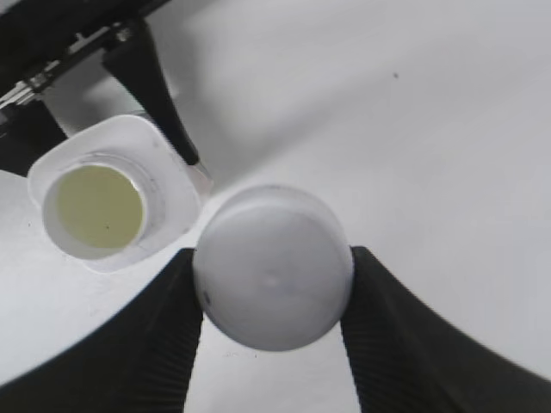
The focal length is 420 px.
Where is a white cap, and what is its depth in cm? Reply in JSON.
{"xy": [274, 267], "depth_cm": 10.3}
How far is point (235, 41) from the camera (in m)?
0.253
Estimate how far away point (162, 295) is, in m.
0.090
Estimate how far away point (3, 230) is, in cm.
26.1
